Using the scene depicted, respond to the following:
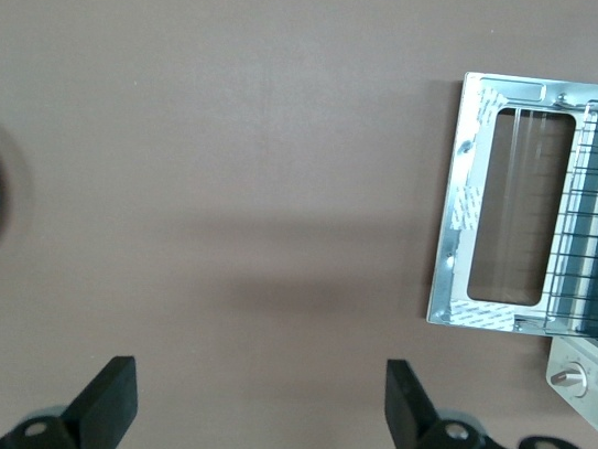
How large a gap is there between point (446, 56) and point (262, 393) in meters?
0.475

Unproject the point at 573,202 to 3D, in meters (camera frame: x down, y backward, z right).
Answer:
(-0.025, -0.474, 0.308)

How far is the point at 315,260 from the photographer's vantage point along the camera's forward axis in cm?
52.9

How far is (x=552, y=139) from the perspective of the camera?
507 millimetres

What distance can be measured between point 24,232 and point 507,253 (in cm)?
60.0

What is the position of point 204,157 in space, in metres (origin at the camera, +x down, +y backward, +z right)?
(-0.081, -0.506, -0.114)

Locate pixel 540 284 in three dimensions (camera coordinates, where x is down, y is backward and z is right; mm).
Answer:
(75, -538, 305)

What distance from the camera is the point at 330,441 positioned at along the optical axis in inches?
22.49

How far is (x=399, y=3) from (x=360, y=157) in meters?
0.180

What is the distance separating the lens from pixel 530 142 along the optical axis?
508mm

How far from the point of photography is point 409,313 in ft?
1.781

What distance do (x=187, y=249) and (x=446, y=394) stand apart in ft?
1.262

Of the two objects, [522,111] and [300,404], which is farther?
[300,404]

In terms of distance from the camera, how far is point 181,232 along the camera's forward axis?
20.51 inches

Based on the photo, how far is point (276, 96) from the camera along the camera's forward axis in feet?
1.623

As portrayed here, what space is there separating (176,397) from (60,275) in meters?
0.217

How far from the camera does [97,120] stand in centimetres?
49.7

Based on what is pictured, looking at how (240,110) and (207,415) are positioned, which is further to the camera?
(207,415)

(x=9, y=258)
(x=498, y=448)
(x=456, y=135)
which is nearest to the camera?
(x=498, y=448)

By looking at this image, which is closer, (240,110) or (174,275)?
(240,110)

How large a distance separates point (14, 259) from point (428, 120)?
0.537 m

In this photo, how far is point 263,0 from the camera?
477 mm

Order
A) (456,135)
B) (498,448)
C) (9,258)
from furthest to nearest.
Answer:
(9,258) → (456,135) → (498,448)
